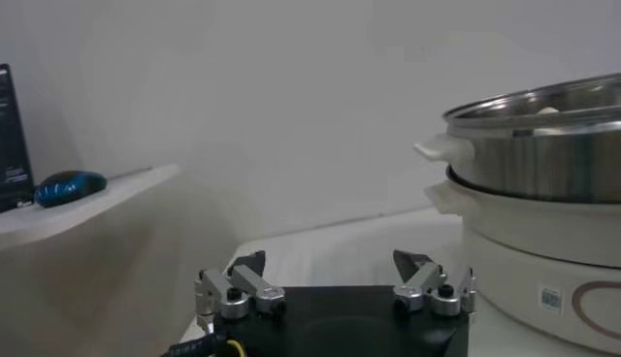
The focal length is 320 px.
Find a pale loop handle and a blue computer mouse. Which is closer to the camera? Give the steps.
Pale loop handle: pixel (453, 202), depth: about 34.6 cm
Blue computer mouse: pixel (68, 186), depth: about 41.7 cm
Compare the depths: 34.6 < 41.7
Closer to the camera: pale loop handle
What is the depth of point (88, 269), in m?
0.765
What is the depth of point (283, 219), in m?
0.715
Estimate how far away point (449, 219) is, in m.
0.612
